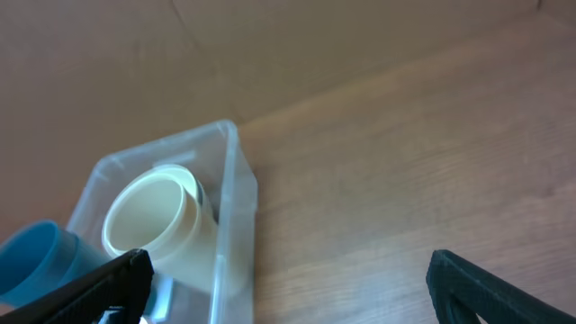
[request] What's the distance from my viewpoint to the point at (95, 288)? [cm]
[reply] ~6.9cm
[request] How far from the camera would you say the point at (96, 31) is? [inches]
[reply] ~19.7in
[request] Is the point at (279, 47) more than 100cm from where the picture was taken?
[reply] nope
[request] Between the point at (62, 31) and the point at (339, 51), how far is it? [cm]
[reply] ~50.3cm
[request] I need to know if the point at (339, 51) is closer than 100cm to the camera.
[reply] yep
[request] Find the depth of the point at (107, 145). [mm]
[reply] ~678mm
